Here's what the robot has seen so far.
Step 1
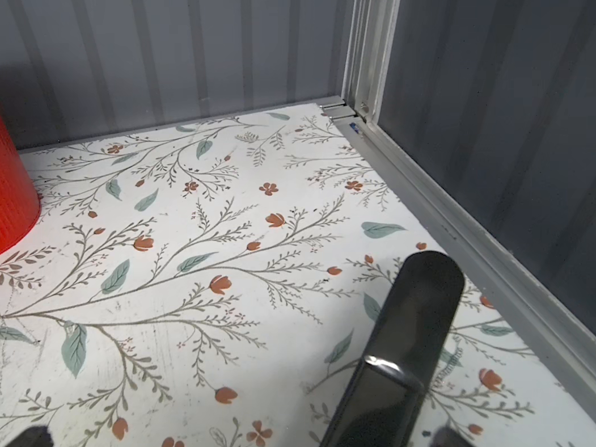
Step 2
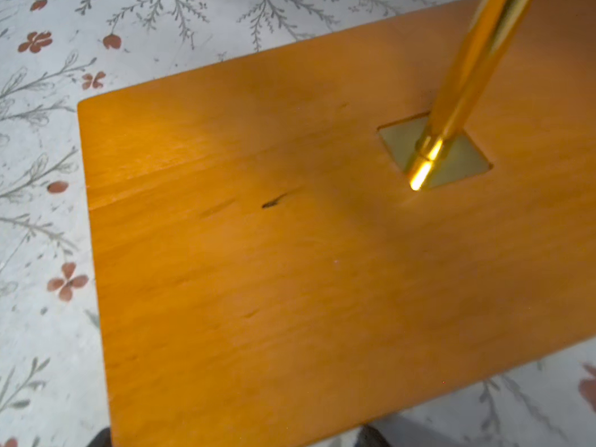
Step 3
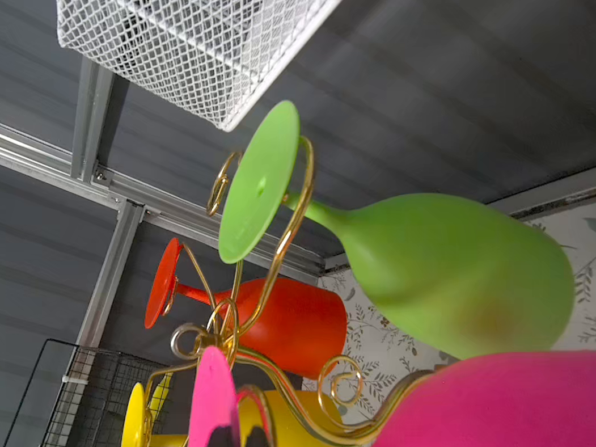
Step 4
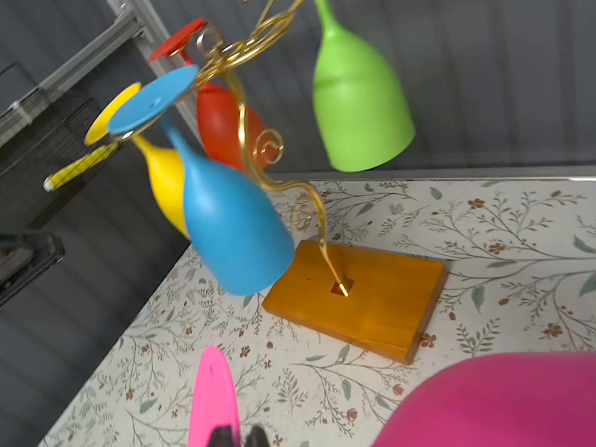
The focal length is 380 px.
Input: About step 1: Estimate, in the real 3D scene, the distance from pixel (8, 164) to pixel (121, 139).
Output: 14.1 centimeters
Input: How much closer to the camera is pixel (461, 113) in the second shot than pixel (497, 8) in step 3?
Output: 18.9 centimeters
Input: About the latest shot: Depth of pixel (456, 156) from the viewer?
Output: 61.6 centimeters
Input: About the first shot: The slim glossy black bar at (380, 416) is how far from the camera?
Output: 15.4 centimeters
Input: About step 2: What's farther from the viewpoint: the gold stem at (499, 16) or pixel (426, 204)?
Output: Pixel (426, 204)
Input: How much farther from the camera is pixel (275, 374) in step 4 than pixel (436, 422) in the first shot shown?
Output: 27.8 centimeters
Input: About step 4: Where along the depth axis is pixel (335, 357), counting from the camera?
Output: 46.5 centimeters
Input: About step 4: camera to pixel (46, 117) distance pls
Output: 57.2 centimeters
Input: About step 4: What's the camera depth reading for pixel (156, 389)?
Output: 54.5 centimeters
